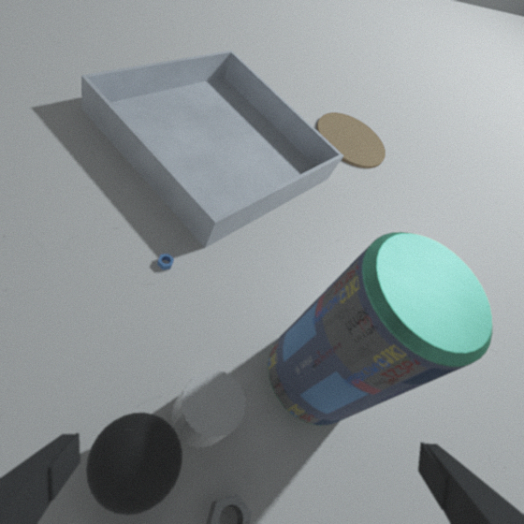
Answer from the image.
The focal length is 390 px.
Prompt: How far ahead, along the approach direction, is the can from the gripper fingers in cm? Just the number.
Response: 3.5

Prompt: How far ahead, along the approach direction, is the nut at (167, 258) from the gripper fingers in cm? Just the number.
Response: 15.3

Prompt: How far ahead, along the approach direction, is the ball from the gripper fingers in cm? Just the number.
Response: 3.6

